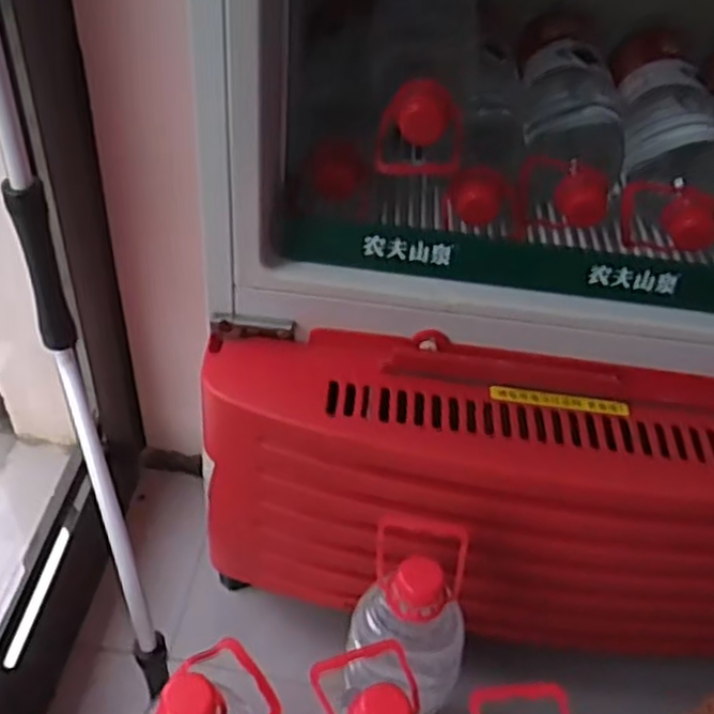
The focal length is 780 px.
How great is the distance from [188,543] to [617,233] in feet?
1.826

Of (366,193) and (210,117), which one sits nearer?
(210,117)

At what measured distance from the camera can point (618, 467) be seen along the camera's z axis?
600 millimetres

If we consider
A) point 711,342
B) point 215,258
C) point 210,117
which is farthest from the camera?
point 711,342

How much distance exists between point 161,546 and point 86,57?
0.528m

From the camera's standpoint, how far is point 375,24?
631mm

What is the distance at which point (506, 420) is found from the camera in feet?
1.998

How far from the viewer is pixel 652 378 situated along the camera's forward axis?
0.632 metres

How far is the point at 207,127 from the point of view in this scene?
1.679ft

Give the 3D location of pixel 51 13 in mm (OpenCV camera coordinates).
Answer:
(-218, -245, 562)

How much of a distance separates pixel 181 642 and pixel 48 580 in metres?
0.174

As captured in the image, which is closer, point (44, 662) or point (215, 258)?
point (215, 258)

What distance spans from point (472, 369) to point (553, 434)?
0.080 metres

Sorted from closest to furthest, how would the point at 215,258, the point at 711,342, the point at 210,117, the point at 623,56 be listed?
1. the point at 210,117
2. the point at 215,258
3. the point at 711,342
4. the point at 623,56

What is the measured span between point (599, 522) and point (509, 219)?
0.253m

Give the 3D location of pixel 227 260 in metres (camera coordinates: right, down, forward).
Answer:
(-0.098, -0.072, 0.586)

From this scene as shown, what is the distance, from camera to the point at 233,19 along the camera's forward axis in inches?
18.31

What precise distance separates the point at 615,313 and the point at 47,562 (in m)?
0.556

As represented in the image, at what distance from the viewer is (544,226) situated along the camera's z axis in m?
0.654

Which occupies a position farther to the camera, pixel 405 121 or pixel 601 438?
pixel 601 438

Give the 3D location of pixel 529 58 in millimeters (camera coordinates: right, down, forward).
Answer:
(163, -282, 754)

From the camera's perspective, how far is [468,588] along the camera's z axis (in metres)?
0.710

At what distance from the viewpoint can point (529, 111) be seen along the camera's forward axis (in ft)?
2.238
